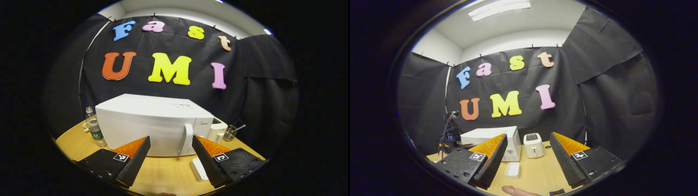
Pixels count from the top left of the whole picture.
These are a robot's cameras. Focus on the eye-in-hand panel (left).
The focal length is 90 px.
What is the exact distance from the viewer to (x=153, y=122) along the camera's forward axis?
231 millimetres

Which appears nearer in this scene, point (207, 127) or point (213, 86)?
point (207, 127)

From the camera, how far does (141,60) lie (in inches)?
24.49

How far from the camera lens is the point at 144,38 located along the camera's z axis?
1.928 ft

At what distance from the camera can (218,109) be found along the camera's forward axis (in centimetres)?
76.0

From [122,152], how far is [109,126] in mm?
197

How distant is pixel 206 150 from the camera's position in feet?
0.284

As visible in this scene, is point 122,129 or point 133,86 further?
point 133,86

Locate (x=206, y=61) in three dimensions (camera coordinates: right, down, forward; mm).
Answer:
(325, -416, 720)

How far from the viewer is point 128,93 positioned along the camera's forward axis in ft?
2.119

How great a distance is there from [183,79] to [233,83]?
0.554 m

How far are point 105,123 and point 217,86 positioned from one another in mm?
851

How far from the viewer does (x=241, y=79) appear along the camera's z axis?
73.9 cm

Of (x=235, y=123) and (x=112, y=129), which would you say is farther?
(x=235, y=123)

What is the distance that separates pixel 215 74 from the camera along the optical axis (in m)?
0.724

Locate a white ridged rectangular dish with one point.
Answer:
[198, 168]

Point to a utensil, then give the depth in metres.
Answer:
[230,133], 0.404 metres

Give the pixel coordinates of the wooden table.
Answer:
(163, 174)

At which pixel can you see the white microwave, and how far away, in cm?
(152,122), 23.0 cm

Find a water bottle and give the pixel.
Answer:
[95, 130]

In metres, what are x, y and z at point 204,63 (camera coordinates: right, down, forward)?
(0.296, -0.383, 0.723)

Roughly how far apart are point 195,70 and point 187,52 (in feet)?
0.689
